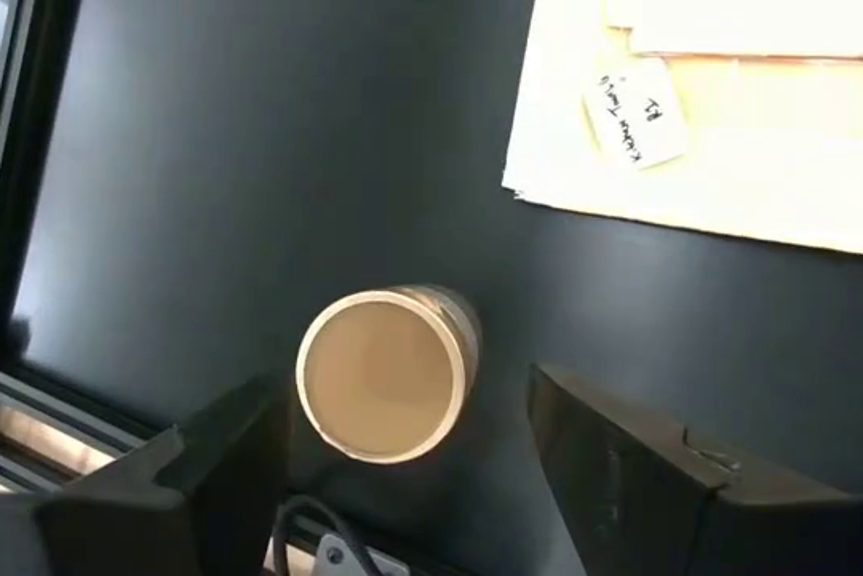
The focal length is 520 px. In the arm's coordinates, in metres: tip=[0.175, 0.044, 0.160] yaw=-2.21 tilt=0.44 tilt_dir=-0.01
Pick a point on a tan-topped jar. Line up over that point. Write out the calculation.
Tan-topped jar: at (385, 373)
Where the gripper would land: (447, 352)
Offset right in the picture ≈ -0.022 m
Offset up in the picture ≈ -0.008 m
Picture right, in the arm's axes = (cos(yaw), sin(yaw)) = (cos(-2.21), sin(-2.21)) = (-0.597, -0.803)
Picture up, in the arm's axes = (-sin(yaw), cos(yaw)) = (0.803, -0.597)
Move = offset right × picture right + offset up × picture up = -0.022 × (-0.597, -0.803) + (-0.008) × (0.803, -0.597) = (0.007, 0.022) m
Target = tip + move = (0.175, 0.044) + (0.007, 0.022) = (0.182, 0.066) m
Length of the move = √(0.007² + 0.022²) = 0.023 m
Lined up before the move (within 0.02 m)? 0.023 ≥ 0.02, so no
